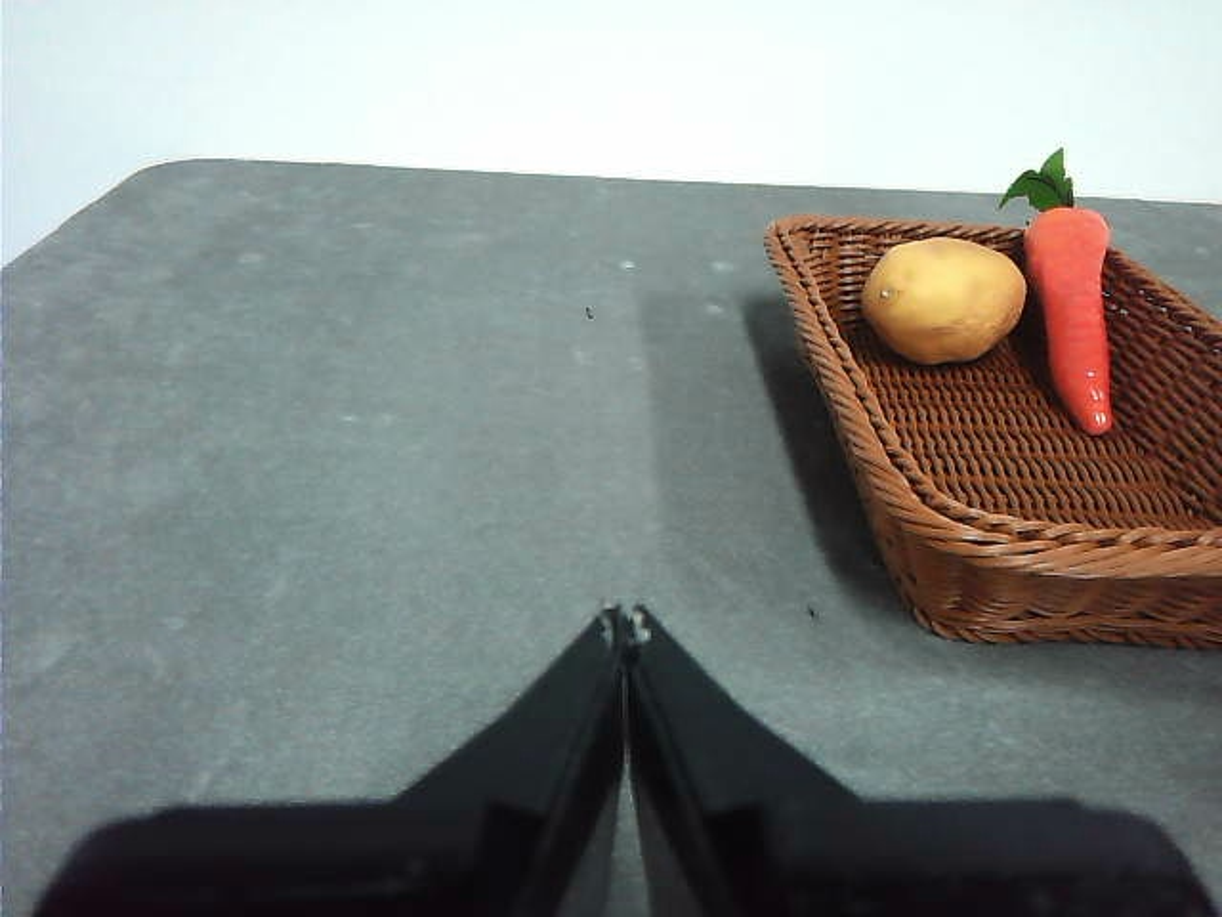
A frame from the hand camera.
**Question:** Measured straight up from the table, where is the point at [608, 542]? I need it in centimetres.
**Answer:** ~0.0 cm.

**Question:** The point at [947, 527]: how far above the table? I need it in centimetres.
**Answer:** ~6.1 cm.

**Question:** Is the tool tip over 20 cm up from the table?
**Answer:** No.

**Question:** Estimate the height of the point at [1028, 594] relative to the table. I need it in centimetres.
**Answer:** ~3.2 cm.

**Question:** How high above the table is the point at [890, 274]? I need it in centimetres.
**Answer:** ~5.8 cm.

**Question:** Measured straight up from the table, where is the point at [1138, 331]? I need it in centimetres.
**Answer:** ~4.4 cm.

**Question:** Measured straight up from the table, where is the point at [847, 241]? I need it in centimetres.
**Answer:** ~5.3 cm.

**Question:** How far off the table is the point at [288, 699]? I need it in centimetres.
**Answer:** ~0.0 cm.

